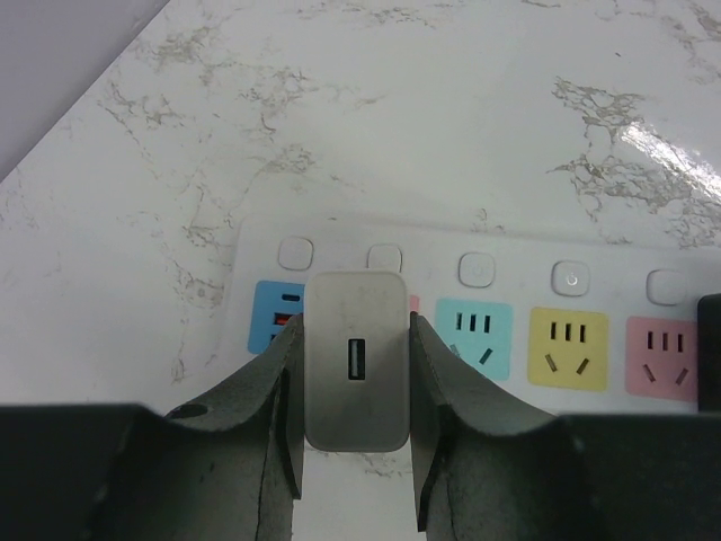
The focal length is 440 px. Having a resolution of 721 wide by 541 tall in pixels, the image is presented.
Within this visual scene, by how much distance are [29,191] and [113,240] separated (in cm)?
6.3

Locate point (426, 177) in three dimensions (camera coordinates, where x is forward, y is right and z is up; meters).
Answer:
(0.241, 0.032, 0.051)

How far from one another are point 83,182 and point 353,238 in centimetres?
16.2

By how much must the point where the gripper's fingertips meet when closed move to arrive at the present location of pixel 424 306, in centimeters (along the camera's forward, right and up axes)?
(7.9, 3.1, 0.1)

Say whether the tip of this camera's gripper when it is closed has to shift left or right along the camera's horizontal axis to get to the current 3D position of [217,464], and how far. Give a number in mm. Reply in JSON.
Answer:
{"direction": "left", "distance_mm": 16}

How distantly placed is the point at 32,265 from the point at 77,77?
0.377ft

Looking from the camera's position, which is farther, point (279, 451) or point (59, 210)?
point (59, 210)

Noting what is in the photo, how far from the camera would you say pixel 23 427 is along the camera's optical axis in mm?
34

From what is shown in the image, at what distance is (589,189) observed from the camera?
0.234 metres

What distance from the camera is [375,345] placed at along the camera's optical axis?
5.06 inches

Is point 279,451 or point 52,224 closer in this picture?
point 279,451

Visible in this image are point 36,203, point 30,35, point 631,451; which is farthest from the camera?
point 36,203

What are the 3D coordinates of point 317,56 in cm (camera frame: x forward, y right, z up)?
(25.8, -2.9, 12.6)

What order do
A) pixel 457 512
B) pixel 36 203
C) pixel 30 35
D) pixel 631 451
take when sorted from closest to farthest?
pixel 631 451 < pixel 457 512 < pixel 30 35 < pixel 36 203

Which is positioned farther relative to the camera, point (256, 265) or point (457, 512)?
point (256, 265)

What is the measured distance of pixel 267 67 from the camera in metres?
0.259

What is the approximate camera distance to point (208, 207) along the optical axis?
247 mm

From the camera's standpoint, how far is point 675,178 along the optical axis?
0.232 m

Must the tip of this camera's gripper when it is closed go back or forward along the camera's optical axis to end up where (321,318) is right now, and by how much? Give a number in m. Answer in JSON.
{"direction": "back", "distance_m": 0.019}

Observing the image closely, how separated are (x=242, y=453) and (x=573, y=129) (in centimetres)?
24.4

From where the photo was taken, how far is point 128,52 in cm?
26.7

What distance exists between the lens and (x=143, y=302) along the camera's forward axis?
24.0 cm

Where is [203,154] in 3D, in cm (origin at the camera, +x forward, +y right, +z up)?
(25.2, -9.4, 6.7)

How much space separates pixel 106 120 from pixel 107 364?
0.143m

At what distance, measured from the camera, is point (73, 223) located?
9.87 inches

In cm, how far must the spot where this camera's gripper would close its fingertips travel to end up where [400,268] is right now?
8.8
